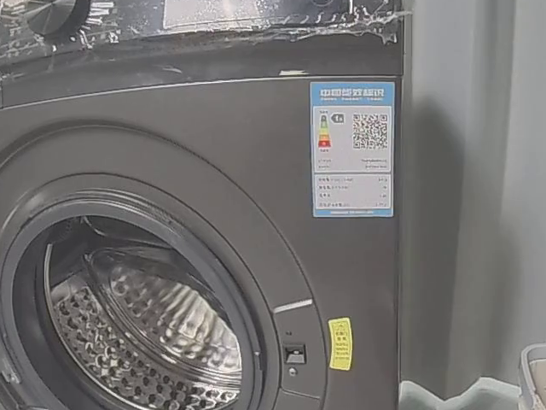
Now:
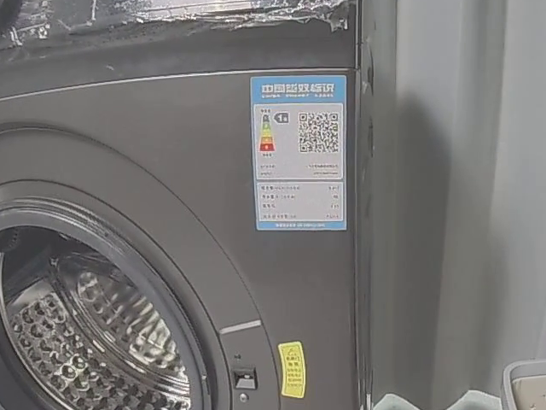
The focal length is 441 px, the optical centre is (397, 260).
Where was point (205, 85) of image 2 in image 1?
[267, 89]
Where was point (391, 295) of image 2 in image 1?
[407, 287]
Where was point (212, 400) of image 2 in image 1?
[262, 375]
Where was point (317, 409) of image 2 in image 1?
[361, 381]
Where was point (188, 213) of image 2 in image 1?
[249, 202]
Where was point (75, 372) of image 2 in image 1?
[110, 363]
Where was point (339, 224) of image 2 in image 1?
[386, 211]
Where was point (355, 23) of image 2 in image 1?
[402, 37]
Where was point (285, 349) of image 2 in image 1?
[335, 325]
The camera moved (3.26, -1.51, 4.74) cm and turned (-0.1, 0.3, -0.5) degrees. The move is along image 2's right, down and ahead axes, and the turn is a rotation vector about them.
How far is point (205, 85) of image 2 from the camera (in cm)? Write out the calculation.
In image 1: (267, 89)
Lens distortion: too large to triangulate
Estimated depth: about 28.9 cm
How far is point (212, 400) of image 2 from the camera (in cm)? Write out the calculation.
In image 1: (262, 375)
Lens distortion: too large to triangulate
Estimated depth: about 38.8 cm
